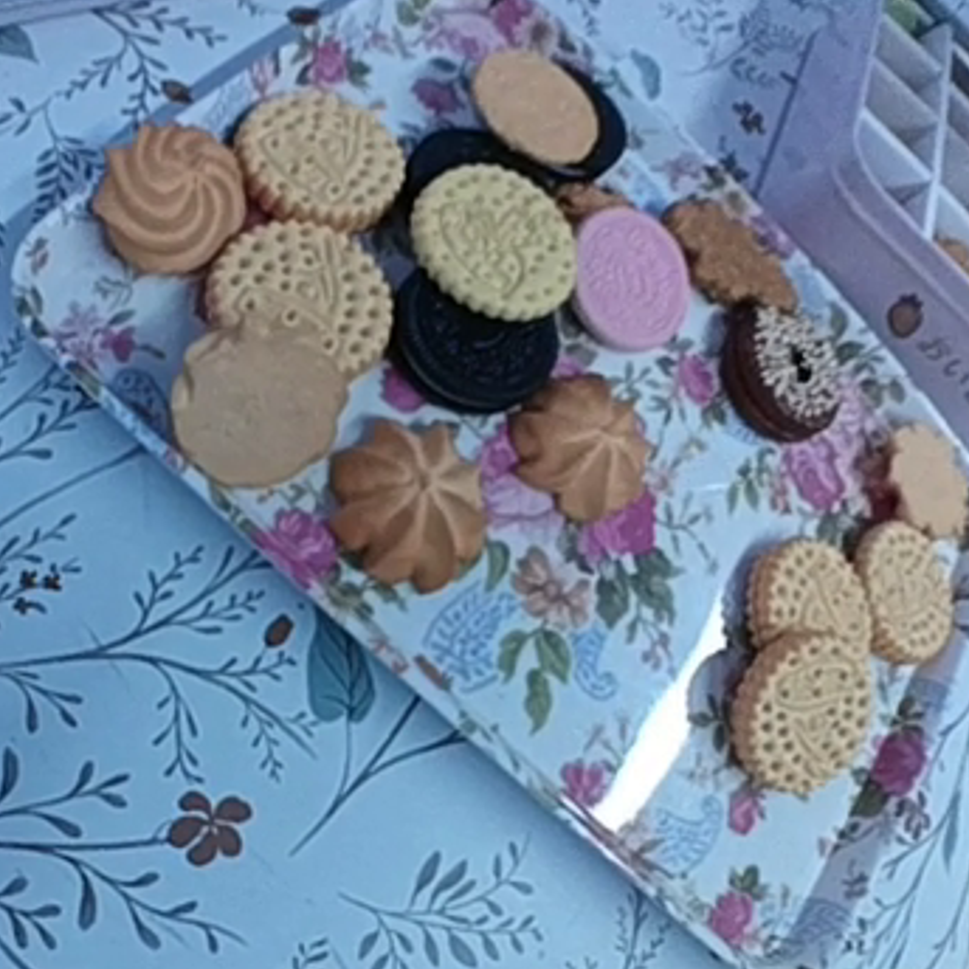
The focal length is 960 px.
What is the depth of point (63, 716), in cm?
21.0
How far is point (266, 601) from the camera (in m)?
0.230
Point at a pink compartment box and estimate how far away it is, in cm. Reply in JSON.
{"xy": [919, 176], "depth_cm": 28.3}
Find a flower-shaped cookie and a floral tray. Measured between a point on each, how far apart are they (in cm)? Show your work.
Flower-shaped cookie: at (404, 488), depth ≈ 22.9 cm
Floral tray: at (587, 654), depth ≈ 25.0 cm
Difference across the image ≈ 6.5 cm
Depth difference = 25.0 - 22.9 = 2.1 cm
Distance = √(difference across the image² + depth difference²) = √(6.5² + 2.1²) = 6.8 cm
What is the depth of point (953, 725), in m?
0.297
